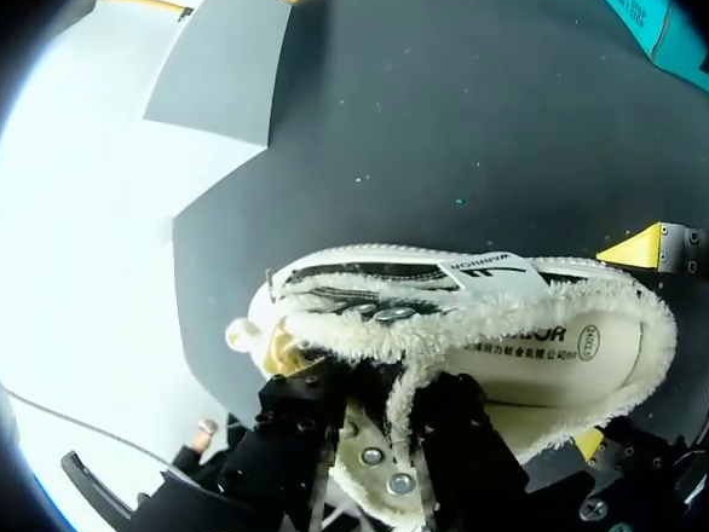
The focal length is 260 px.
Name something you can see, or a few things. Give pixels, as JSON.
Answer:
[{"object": "fleecy tongue", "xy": [399, 385]}]

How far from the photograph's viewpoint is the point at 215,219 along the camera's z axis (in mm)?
314

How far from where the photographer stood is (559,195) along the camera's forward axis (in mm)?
101

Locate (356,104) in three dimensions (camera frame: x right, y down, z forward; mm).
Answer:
(-1, -128, 173)

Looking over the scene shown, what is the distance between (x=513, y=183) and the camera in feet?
0.382

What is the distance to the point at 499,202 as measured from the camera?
123 millimetres

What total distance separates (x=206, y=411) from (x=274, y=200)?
1.569m

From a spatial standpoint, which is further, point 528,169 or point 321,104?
point 321,104

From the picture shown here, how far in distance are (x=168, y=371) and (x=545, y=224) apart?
159.8 cm

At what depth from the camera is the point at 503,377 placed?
4.14 inches

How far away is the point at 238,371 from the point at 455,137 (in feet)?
1.183

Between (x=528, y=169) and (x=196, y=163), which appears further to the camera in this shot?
(x=196, y=163)

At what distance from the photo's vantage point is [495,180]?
0.123m

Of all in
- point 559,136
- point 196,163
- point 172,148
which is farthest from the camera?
point 196,163

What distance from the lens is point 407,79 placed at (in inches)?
5.79

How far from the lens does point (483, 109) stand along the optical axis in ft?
0.395

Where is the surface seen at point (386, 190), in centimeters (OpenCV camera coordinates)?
(2.1, -5.0, 16.3)

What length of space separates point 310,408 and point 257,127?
0.848 ft
